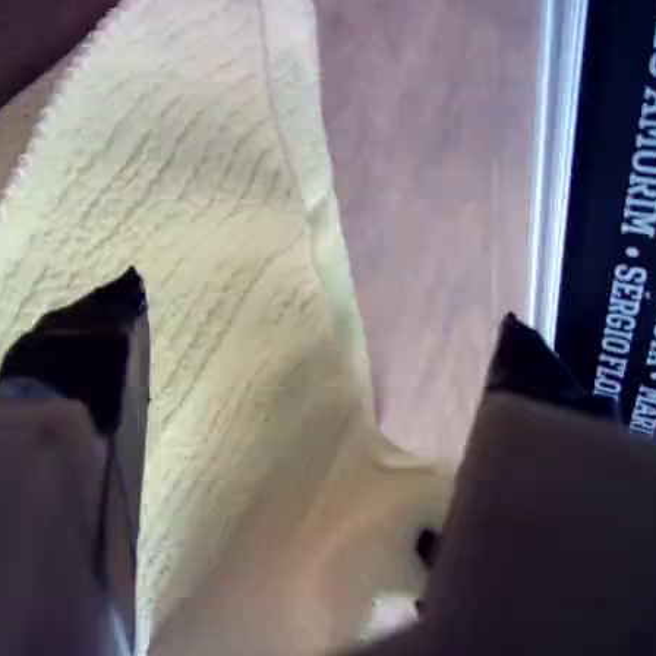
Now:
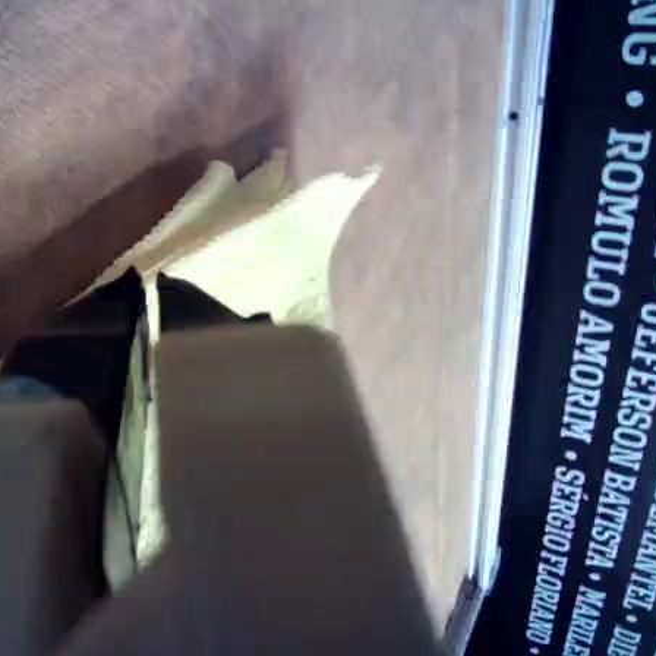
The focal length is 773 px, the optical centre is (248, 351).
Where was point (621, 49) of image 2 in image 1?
out of view
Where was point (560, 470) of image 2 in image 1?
[620, 269]
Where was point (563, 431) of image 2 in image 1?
[624, 226]
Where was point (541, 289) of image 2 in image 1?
[600, 67]
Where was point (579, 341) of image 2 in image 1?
[643, 124]
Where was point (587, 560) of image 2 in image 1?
[649, 358]
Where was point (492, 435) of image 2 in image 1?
[548, 236]
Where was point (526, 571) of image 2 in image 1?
[584, 376]
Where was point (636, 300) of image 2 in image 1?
out of view
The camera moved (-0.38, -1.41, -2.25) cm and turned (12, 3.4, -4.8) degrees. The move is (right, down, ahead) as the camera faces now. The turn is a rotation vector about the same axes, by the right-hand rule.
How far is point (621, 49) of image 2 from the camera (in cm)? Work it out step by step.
In image 1: out of view, so can't triangulate
Depth by eye ≈ 48.6 cm
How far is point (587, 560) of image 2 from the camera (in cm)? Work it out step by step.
In image 1: (649, 358)
Lens distortion: small
Without the rotation = (649, 358) rotated by (-12, -3.4, 4.8) degrees = (594, 552)
Disparity in y = 552 - 560 = -8 px, too small to triangulate
Depth by eye ≈ 80.8 cm
